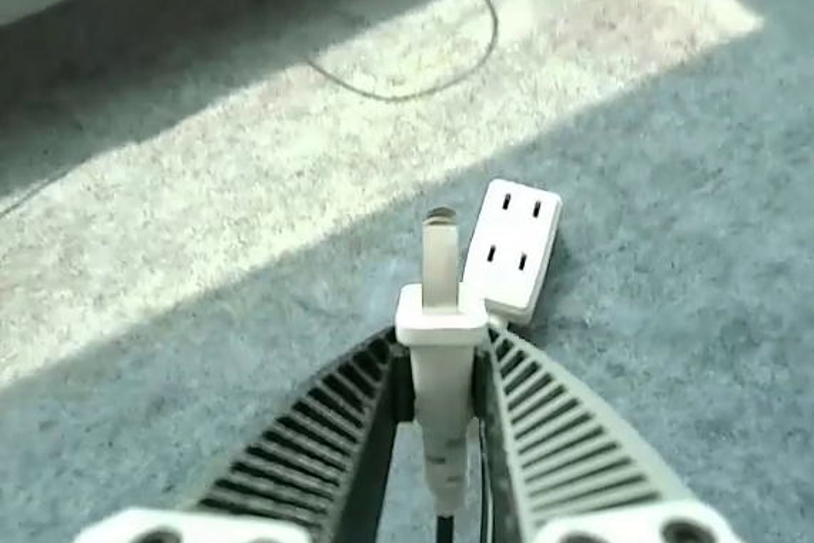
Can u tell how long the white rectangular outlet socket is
50 millimeters.
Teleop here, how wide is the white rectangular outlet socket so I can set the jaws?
30 millimeters.
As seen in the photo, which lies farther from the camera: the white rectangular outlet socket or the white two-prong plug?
The white rectangular outlet socket.
